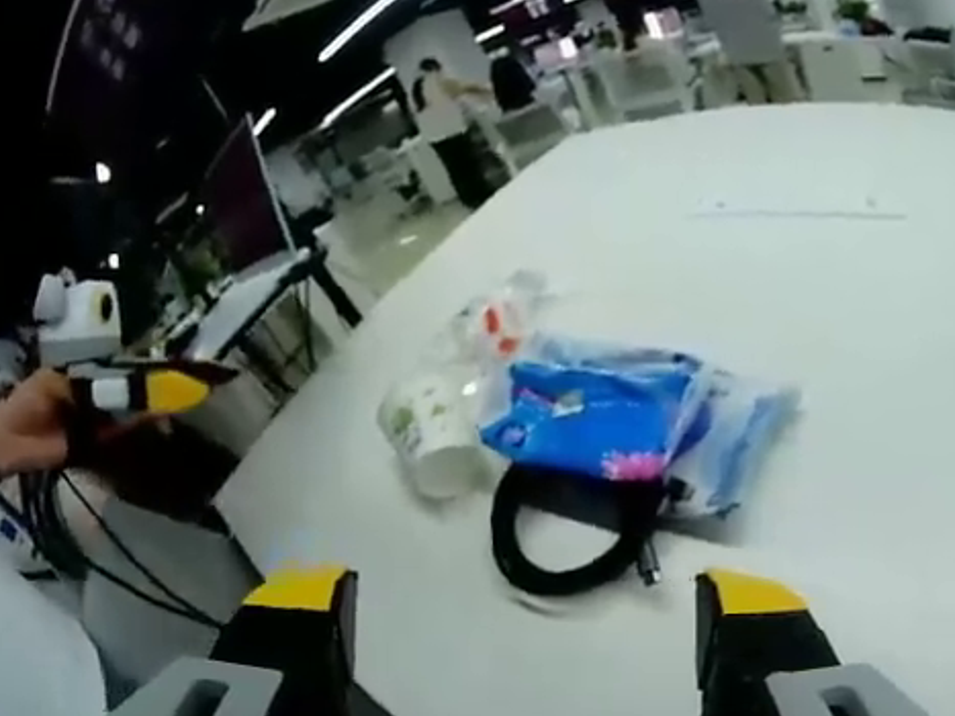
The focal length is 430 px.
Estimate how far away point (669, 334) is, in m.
0.354
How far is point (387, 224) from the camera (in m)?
4.561
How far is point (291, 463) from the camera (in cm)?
46.4
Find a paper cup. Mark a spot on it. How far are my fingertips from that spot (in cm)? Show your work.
Where the fingertips would meet: at (549, 548), depth ~ 12.8 cm
Paper cup: at (424, 418), depth ~ 31.1 cm
Forward = object depth - fingertip depth = 31.1 - 12.8 = 18.3 cm
Right of the fingertips ~ -7.6 cm
Down from the fingertips ~ -2.1 cm
Straight-line distance = sqrt(forward**2 + right**2 + down**2) = sqrt(18.3**2 + (-7.6)**2 + (-2.1)**2) = 19.9 cm
